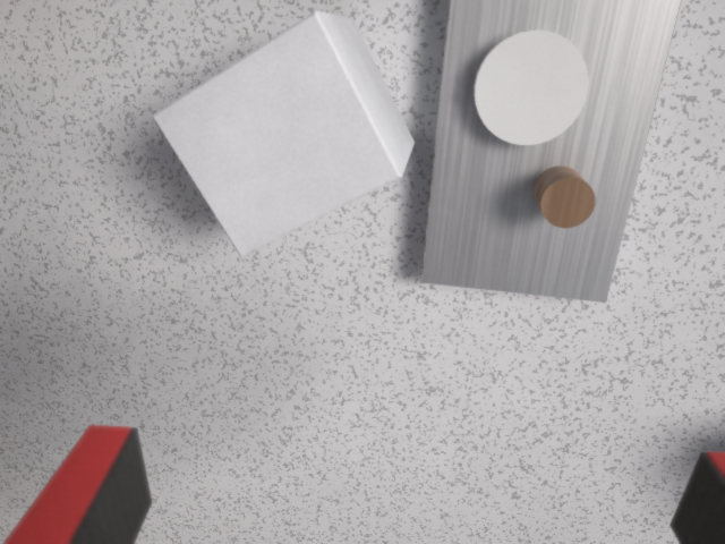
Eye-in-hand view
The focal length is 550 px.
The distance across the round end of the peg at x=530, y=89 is 4 cm.
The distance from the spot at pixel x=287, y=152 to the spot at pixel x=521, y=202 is 10 cm.
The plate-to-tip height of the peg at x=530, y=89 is 1 cm.
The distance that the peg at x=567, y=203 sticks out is 2 cm.
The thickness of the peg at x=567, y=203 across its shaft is 2 cm.
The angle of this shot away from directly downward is 24 degrees.
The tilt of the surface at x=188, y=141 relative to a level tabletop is 0 degrees.
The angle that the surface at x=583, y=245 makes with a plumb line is 90 degrees.
